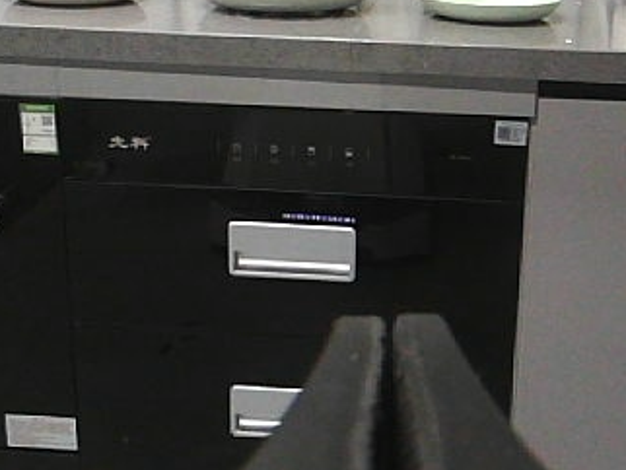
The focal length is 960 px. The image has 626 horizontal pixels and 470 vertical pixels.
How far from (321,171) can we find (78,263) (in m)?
0.351

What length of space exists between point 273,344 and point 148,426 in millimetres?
222

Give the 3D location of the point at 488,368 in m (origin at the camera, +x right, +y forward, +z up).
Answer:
(0.234, 1.287, -0.177)

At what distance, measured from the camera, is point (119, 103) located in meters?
1.215

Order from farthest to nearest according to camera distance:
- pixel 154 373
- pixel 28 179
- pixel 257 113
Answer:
pixel 154 373, pixel 28 179, pixel 257 113

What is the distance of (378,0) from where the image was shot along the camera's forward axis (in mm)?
1450

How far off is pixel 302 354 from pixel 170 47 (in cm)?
44.5

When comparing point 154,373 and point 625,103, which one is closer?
point 625,103

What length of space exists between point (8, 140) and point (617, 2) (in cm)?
91.5

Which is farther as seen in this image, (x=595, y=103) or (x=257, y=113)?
(x=257, y=113)

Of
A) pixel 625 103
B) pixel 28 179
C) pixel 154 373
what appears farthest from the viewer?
pixel 154 373

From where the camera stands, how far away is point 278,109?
3.903 feet

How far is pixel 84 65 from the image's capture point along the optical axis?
47.18 inches

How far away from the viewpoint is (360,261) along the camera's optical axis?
1.255 metres

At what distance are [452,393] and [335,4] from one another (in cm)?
121.9

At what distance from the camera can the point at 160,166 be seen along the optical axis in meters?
1.242

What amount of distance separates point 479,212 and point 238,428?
1.513 ft

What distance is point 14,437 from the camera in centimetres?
143.1

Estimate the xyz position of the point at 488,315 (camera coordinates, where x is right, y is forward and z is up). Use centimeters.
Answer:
(23.0, 125.8, -10.6)

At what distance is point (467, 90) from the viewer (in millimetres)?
1144

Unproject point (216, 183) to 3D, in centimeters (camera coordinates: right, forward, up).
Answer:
(-12.2, 124.0, 6.6)

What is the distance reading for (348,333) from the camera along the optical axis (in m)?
0.112
